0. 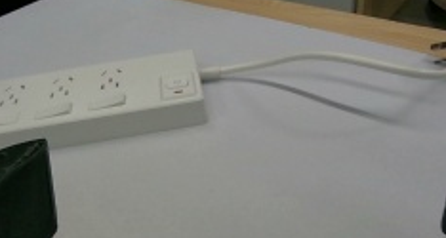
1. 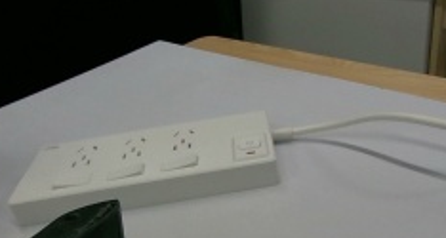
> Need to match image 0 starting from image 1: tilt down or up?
down
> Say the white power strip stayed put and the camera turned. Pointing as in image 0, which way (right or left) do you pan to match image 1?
left
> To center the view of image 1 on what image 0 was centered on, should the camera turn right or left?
right
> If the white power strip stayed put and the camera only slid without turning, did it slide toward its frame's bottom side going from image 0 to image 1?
no
